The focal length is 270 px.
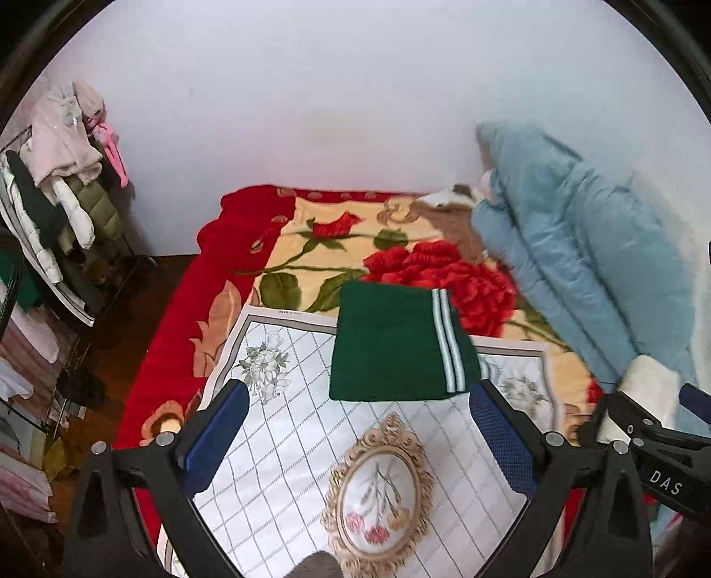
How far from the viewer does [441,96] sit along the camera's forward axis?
2.369 feet

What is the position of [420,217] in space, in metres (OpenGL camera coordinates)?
(0.225, 0.306, -0.948)

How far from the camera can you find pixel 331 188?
1081 millimetres

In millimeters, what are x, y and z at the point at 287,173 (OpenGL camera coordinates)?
(-300, 539, -1031)

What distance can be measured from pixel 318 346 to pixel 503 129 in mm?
895

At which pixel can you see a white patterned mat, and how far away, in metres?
(310,449), 0.474 metres

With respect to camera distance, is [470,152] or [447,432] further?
[470,152]

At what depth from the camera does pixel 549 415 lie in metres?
0.490

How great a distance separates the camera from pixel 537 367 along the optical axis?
0.579 meters

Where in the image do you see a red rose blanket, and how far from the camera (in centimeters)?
[400, 248], 84.8 centimeters

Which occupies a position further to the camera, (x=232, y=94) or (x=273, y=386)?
(x=232, y=94)

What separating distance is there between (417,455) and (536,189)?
78.0cm

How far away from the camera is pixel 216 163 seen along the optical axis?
38.71 inches

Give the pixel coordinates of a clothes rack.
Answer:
(58,200)

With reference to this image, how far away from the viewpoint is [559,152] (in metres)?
0.614

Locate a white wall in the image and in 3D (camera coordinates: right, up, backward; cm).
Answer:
[310,89], at (-16.9, 75.2, -74.2)

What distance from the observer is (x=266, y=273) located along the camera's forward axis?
2.570 feet

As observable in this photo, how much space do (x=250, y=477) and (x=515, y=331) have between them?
729mm

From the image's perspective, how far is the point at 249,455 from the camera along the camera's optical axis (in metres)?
0.461

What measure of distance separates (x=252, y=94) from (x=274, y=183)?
0.418m
